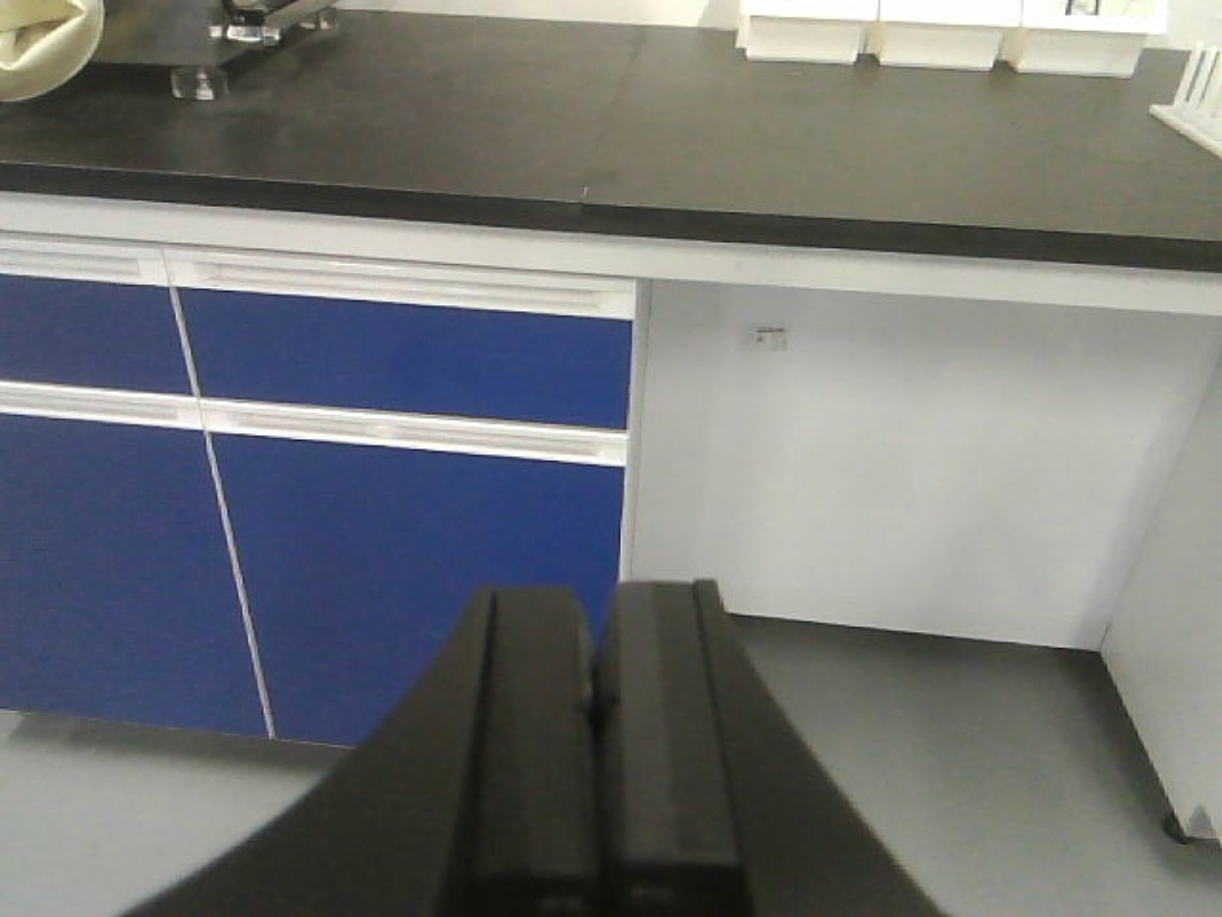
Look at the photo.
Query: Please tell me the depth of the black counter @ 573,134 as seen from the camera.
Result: 851 mm
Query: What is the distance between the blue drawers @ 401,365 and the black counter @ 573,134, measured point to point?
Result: 259 mm
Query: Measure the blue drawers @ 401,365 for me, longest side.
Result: 383 mm
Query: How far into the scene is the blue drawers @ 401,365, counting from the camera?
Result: 817 mm
